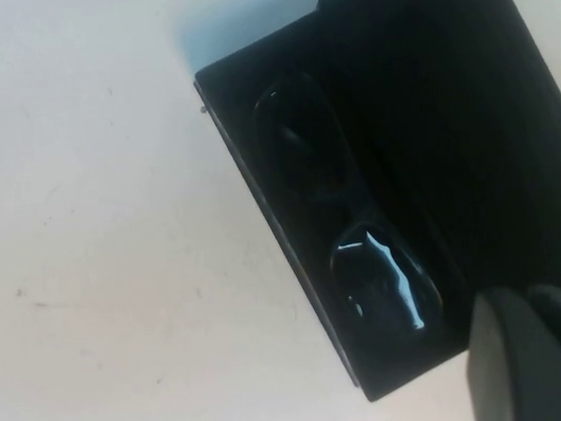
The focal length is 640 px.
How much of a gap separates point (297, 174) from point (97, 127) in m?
0.110

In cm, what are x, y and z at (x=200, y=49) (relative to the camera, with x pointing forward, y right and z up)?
(33.9, -4.2, 8.5)

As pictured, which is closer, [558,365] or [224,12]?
[558,365]

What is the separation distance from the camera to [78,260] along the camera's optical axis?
33.4cm

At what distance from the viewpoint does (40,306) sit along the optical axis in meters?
0.333

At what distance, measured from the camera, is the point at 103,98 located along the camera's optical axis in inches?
13.27

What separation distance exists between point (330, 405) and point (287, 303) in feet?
0.186

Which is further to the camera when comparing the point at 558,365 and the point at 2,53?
the point at 2,53

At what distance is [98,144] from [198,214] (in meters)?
0.063

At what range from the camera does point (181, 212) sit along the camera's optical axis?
335mm

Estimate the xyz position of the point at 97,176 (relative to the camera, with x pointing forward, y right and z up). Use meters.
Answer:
(0.335, -0.095, 0.018)

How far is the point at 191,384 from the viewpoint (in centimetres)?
33.2

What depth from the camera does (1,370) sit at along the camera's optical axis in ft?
1.082

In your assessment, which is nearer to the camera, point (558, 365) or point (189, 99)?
point (558, 365)

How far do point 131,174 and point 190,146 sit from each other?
0.034m

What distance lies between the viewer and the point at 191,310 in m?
0.335

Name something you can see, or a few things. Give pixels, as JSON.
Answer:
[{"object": "case", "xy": [464, 111]}, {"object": "glasses", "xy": [371, 273]}]

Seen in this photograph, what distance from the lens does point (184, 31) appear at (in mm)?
340
